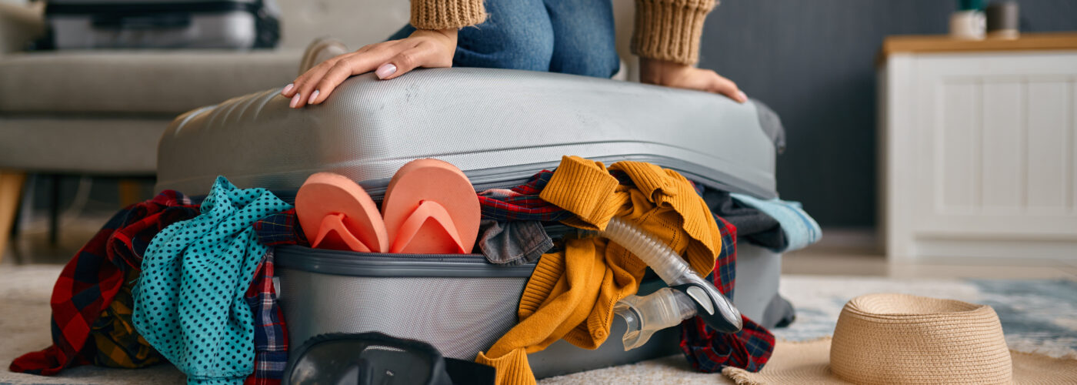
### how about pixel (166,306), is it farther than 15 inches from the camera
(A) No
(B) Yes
B

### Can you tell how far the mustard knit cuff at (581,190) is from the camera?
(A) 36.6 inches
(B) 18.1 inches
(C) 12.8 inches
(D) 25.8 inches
A

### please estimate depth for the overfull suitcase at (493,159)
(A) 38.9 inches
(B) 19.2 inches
A

